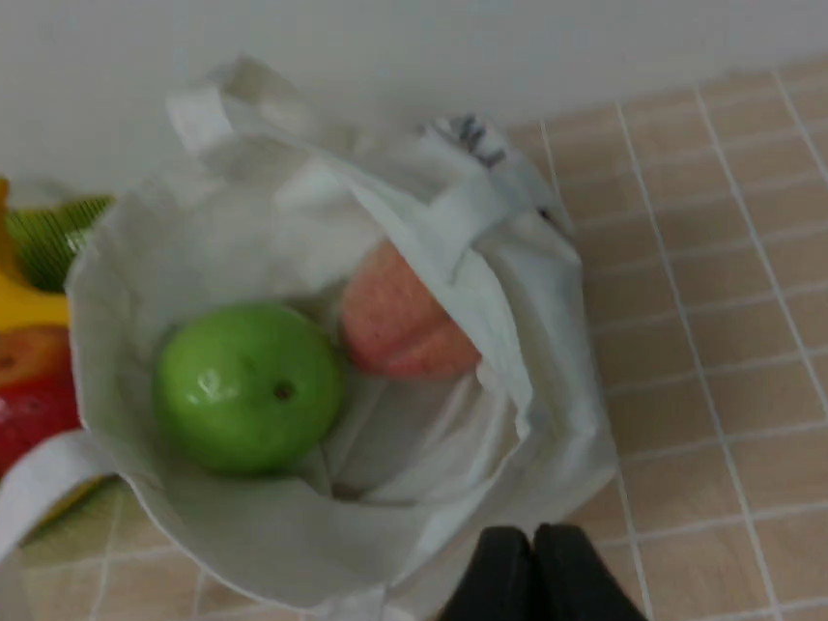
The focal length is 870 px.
> Bucketing x into two bins where bin 0 is the right half, which does the glossy green apple fall in, column 1 or column 0?
column 1
> To move the glossy green apple away from the middle of the image, do I slide it right or left?
left
